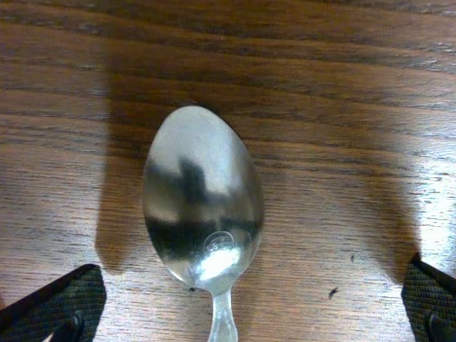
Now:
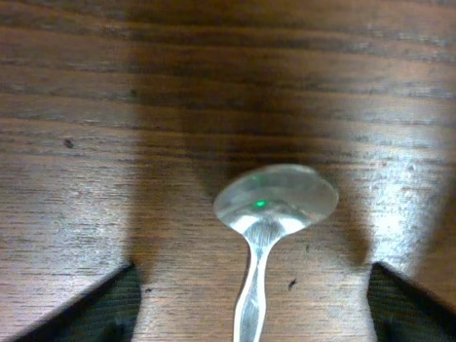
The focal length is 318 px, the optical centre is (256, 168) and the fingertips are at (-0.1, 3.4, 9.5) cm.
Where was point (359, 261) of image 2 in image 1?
[402, 274]
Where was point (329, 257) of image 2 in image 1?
[373, 268]
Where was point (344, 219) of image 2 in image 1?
[393, 231]
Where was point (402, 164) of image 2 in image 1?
out of view
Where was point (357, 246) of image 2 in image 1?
[402, 258]
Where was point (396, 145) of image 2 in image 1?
[453, 161]
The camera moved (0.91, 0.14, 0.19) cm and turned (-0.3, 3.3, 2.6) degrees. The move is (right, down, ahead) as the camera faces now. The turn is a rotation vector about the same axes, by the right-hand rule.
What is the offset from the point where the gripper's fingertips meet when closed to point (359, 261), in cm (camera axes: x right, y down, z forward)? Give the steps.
Same point in image 1: (402, 274)
Lens distortion: small
Without the rotation = (402, 274) rotated by (0.3, -3.3, -2.6) degrees = (385, 263)
Parallax in x = 385 - 359 = 26 px
Pixels from centre = 385 - 256 = 129 px
Depth = (focal length × move right - pixels from centre × move ahead) / parallax = (318 × 0.91 - 129 × 0.19) / 26 = (289.38 - 24.51) / 26 = 264.87 / 26 = 10.2 cm
Right of the camera = (x - centre x) × depth / focal length = (359 - 256) × 10.2 / 318 = 3.3 cm
Down from the camera = (y - centre y) × depth / focal length = (261 - 168) × 10.2 / 318 = 3.0 cm
From the fingertips = (right, down, depth) - fingertips = (3.3, 3.0, 10.2) - (-0.1, 3.4, 9.5) = (3.4, -0.4, 0.7) cm
Between the fingers? maybe
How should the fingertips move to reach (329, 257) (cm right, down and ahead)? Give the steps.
Same point in image 1: (373, 268)
Lens distortion: small
Without the rotation = (373, 268) rotated by (0.3, -3.3, -2.6) degrees = (357, 259)
Parallax in x = 357 - 329 = 28 px
Pixels from centre = 357 - 256 = 101 px
Depth = (focal length × move right - pixels from centre × move ahead) / parallax = (318 × 0.91 - 101 × 0.19) / 28 = (289.38 - 19.19) / 28 = 270.19 / 28 = 9.6 cm
Right of the camera = (x - centre x) × depth / focal length = (329 - 256) × 9.6 / 318 = 2.2 cm
Down from the camera = (y - centre y) × depth / focal length = (257 - 168) × 9.6 / 318 = 2.7 cm
From the fingertips = (right, down, depth) - fingertips = (2.2, 2.7, 9.6) - (-0.1, 3.4, 9.5) = (2.3, -0.7, 0.1) cm
Between the fingers? maybe
